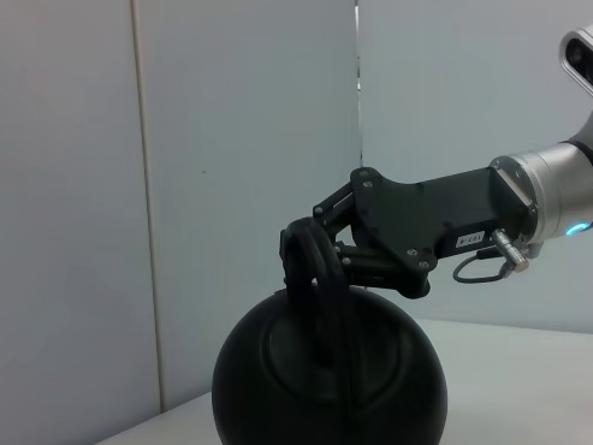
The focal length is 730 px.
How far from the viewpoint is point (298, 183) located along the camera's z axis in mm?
832

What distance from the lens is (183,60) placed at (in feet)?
2.183

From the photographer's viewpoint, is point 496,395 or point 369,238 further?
point 496,395

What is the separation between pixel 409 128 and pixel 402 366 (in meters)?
0.600

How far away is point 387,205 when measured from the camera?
1.373ft

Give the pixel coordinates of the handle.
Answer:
[316,273]

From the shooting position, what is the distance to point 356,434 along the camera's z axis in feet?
1.123

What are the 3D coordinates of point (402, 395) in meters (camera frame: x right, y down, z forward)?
(0.051, 0.083, 0.352)

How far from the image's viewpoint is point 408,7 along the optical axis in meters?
0.903

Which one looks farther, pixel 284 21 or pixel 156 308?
pixel 284 21

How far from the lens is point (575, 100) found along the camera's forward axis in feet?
2.676

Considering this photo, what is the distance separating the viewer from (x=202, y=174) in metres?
0.690

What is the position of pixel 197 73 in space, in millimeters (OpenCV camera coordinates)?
(-92, -138, 683)

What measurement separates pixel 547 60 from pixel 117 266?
1.715 ft

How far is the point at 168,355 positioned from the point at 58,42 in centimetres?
28.3

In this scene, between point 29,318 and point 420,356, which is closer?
point 420,356

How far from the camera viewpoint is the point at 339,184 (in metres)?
0.910

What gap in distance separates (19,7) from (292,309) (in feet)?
1.026
